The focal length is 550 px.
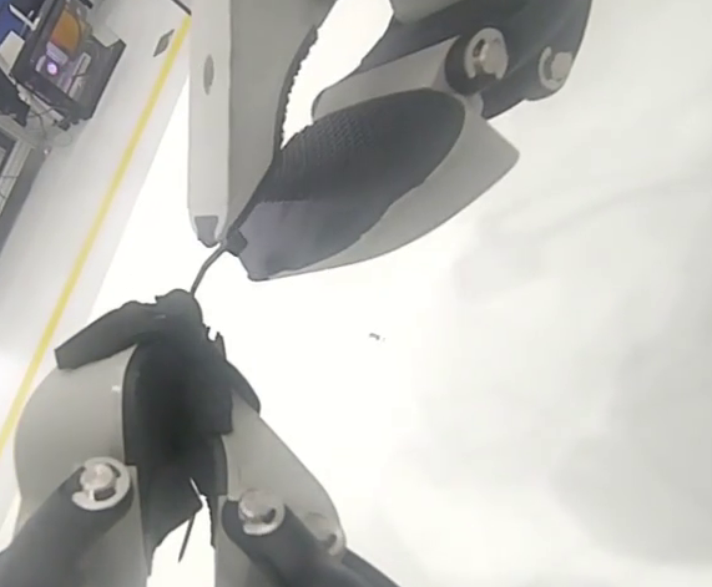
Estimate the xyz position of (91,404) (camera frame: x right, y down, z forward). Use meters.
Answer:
(-0.054, 0.023, 0.103)

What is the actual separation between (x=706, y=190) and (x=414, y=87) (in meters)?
0.201

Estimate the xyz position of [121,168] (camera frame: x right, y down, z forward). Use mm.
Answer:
(-1053, -564, 2386)

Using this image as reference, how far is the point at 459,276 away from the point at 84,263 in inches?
88.47

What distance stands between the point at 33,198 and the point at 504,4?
11.270ft

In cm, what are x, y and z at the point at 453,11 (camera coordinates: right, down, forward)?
(1.8, -6.4, 15.3)

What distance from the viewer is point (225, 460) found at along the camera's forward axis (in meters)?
0.099

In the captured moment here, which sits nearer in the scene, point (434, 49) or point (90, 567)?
point (90, 567)

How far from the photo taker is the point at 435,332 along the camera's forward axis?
33.7 cm

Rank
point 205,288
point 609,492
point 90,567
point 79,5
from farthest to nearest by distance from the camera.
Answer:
point 79,5 > point 205,288 > point 609,492 > point 90,567

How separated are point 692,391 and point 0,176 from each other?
3522mm

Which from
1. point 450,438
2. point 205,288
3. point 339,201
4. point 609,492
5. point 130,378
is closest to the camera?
point 130,378

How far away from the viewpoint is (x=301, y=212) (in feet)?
0.481

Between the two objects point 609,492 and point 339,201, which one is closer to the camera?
point 339,201

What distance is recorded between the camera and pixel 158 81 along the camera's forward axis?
2.522 meters

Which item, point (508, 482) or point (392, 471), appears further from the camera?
point (392, 471)

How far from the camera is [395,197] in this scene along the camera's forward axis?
0.482 ft

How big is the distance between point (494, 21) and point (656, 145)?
0.205 metres

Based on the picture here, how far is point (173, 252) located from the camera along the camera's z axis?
21.13 inches

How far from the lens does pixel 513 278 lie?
1.081ft

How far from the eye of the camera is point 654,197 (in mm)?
316

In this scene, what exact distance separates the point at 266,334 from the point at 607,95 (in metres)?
0.232

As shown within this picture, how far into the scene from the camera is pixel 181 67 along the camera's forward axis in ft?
7.974
